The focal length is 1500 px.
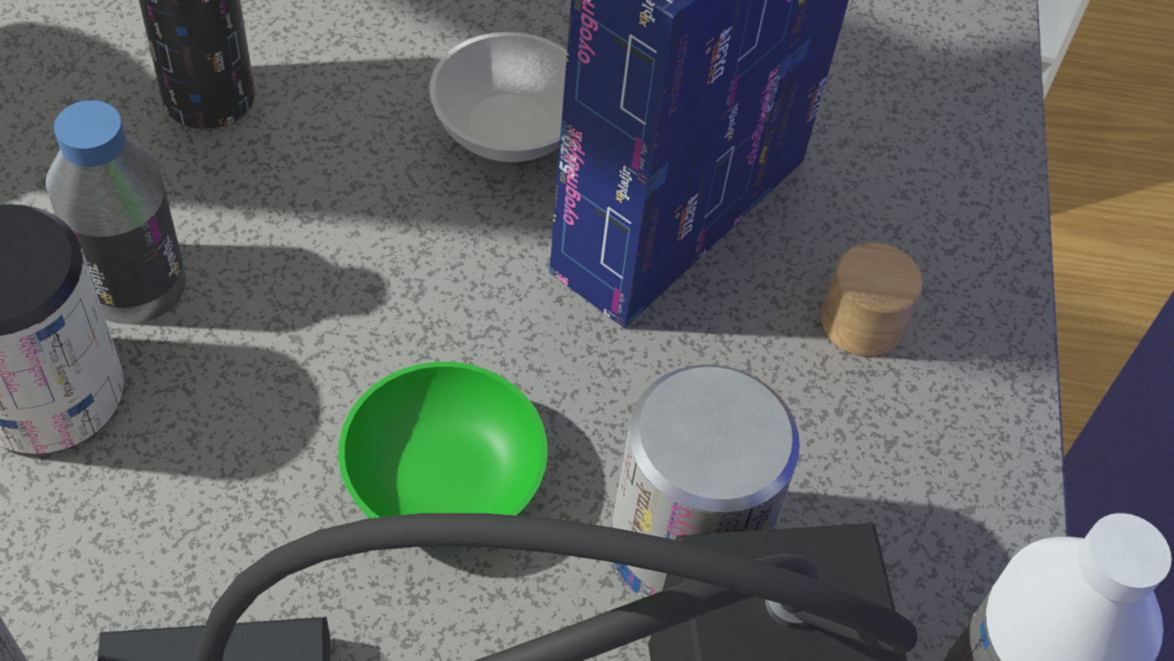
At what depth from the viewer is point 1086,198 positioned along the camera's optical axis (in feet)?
6.63

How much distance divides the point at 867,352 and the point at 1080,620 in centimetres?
25.9

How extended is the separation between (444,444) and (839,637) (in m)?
0.25

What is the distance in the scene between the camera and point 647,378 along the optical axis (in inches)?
31.09

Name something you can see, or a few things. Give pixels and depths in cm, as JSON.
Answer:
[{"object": "bottle", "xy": [116, 213], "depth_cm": 71.7}, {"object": "cylinder", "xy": [871, 299], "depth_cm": 77.6}]

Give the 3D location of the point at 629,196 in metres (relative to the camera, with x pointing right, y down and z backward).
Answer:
(0.020, -0.064, -0.725)

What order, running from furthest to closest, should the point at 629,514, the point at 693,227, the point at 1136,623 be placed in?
the point at 693,227 → the point at 629,514 → the point at 1136,623

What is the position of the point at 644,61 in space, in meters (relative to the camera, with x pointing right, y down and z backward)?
(0.025, -0.117, -0.653)

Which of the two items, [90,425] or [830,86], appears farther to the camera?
[830,86]

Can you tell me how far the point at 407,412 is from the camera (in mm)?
756

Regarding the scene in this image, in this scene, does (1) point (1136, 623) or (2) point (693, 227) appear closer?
(1) point (1136, 623)

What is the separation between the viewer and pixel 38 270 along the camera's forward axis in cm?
66.8

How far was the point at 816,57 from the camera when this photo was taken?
0.79 m

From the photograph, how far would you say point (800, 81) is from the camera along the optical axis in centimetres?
79.6

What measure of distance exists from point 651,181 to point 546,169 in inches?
6.58

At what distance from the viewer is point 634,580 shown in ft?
2.32

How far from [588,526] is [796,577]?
64mm

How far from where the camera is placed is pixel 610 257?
2.529ft
